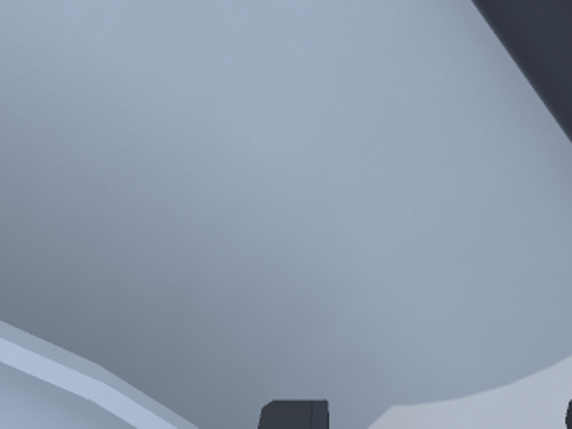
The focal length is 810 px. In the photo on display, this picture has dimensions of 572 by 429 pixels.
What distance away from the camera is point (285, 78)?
0.387ft

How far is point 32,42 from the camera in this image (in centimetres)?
11.6

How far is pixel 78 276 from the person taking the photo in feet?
0.436

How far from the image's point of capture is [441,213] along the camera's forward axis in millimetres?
128

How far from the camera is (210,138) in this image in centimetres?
12.2

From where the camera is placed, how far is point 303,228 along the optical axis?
0.423 ft

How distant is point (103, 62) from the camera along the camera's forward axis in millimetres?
117

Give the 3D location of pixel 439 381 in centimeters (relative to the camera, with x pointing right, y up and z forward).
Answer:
(2.8, -3.0, 14.3)

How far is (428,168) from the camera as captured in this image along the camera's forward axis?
0.124 meters

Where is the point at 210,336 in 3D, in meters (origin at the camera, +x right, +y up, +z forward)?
(-0.013, -0.021, 0.138)

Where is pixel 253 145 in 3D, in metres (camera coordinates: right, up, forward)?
(-0.005, 0.010, 0.123)

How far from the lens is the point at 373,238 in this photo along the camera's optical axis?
13.0cm
